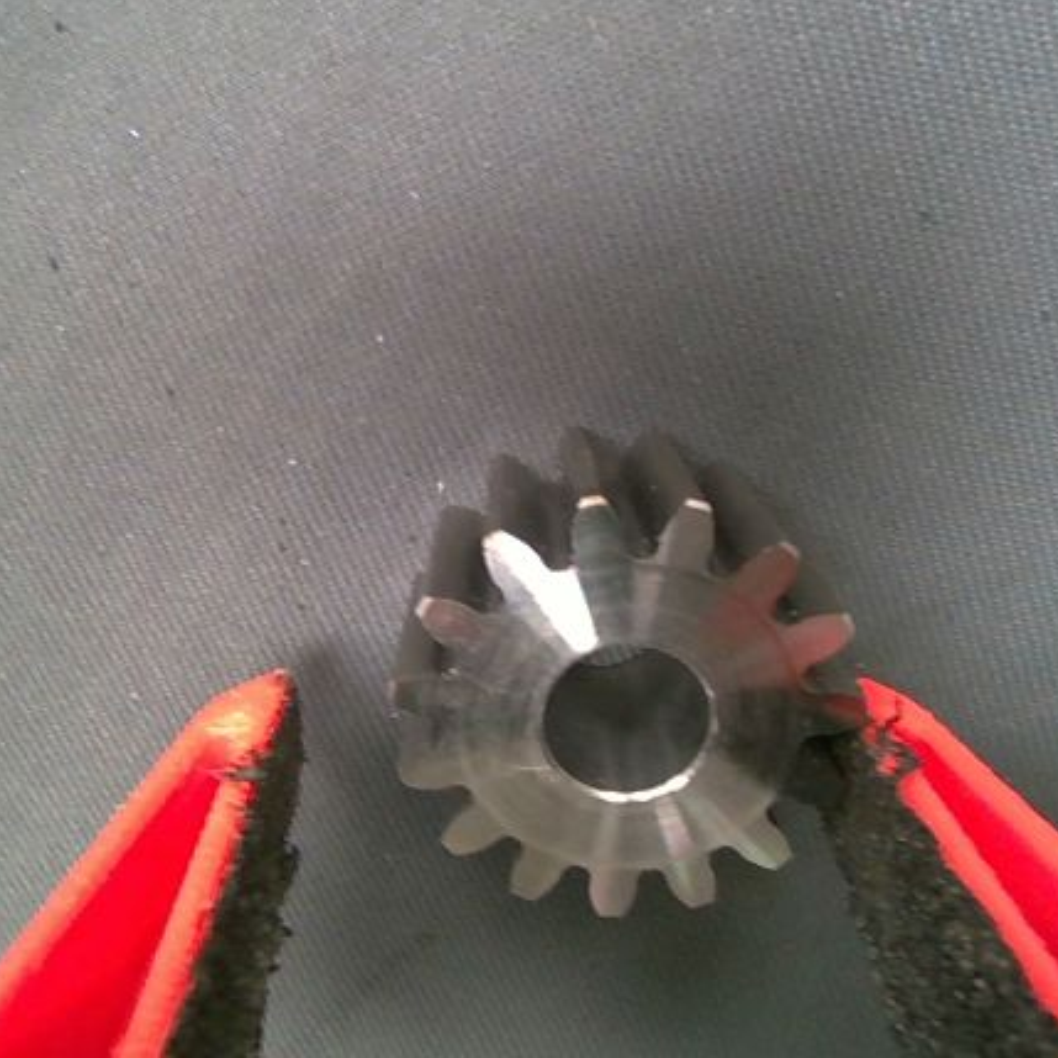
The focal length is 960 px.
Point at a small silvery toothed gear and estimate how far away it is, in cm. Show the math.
Position in the image: (644, 657)
Edges: (511, 880), (730, 471)
Size in pixels = √((730 − 511)² + (880 − 471)²) = 464 px
Physical size ≈ 4.6 cm
Depth = focal length × physical size / size in pixels = 960 × 4.6 / 464 = 9.5 cm
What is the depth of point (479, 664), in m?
0.084
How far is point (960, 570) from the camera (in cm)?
10.5
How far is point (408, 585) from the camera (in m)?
0.108
